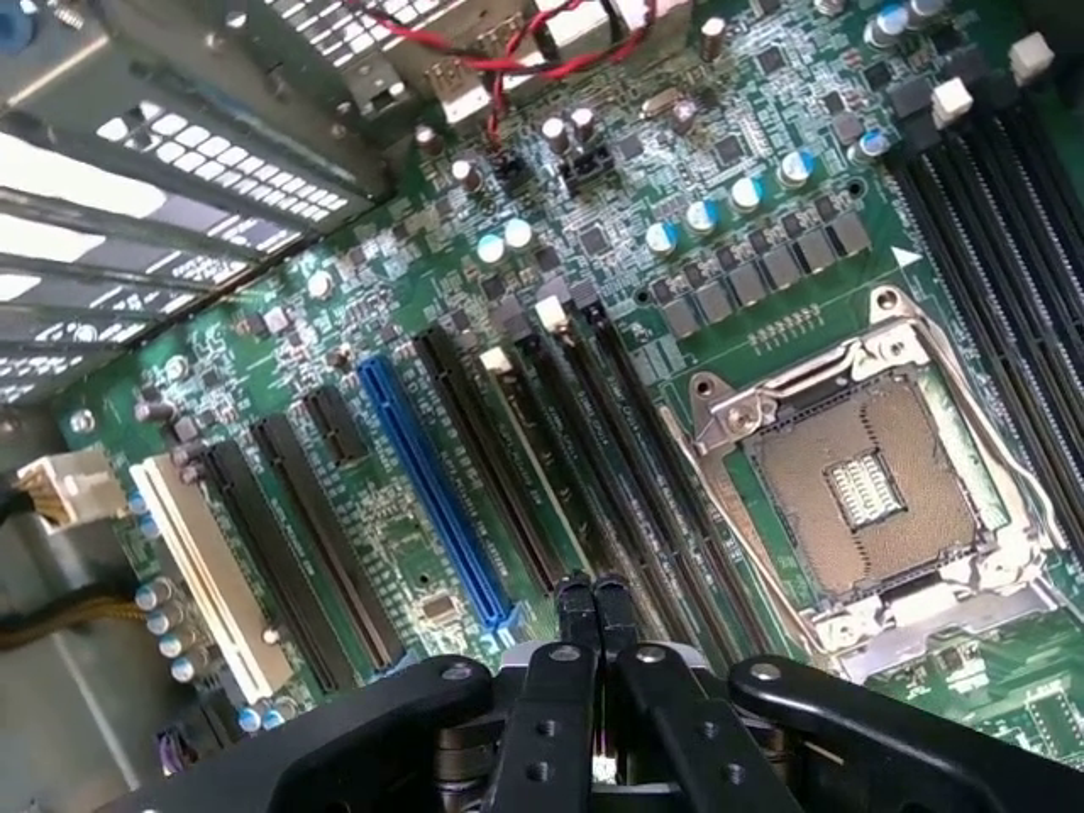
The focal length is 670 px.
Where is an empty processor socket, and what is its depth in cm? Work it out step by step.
Location: (856, 483)
Edge pixels: (795, 364), (959, 623)
Apparent size = sqrt((959 - 795)^2 + (623 - 364)^2) = 307 px
Physical size ≈ 8.5 cm
Depth = focal length * physical size / apparent size = 670 * 8.5 / 307 = 18.6 cm
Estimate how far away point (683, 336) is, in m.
0.20
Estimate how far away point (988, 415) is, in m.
0.19
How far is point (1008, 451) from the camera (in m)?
0.18
